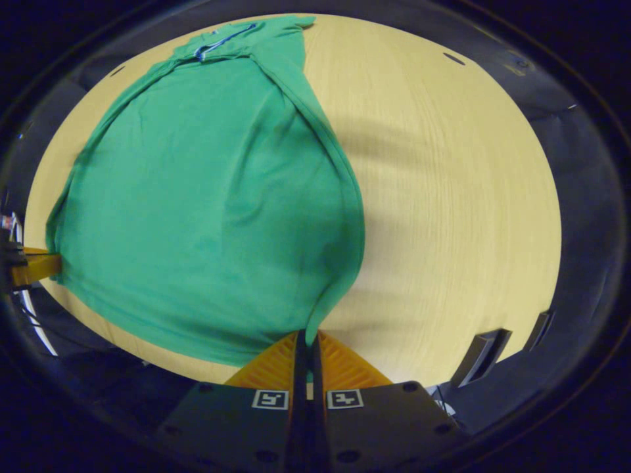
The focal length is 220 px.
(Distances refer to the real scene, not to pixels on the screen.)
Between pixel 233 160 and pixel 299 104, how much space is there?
0.224ft

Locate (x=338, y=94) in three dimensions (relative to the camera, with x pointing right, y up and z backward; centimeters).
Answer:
(2.1, 13.9, -14.5)

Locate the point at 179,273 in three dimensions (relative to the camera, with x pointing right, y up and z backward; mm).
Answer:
(-97, -30, -127)

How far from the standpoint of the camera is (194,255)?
128 mm

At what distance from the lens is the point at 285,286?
0.128 m

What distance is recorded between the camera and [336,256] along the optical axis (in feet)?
0.421

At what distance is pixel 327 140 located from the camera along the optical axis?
0.421ft

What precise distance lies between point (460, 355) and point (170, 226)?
0.272 metres

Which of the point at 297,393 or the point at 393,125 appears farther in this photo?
the point at 393,125

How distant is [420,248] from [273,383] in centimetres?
12.7

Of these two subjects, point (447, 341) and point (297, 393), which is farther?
point (447, 341)

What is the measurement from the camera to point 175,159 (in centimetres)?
12.8

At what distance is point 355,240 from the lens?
0.128 metres

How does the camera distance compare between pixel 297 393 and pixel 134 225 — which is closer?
pixel 297 393

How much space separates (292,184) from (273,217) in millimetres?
27

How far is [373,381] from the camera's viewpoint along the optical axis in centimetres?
7.2

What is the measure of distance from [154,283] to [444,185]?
0.241m

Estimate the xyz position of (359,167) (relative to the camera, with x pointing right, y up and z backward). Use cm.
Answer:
(3.1, 5.4, -13.6)

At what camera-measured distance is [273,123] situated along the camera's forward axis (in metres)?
0.129

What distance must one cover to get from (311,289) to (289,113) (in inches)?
5.48

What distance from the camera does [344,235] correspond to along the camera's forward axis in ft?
0.422
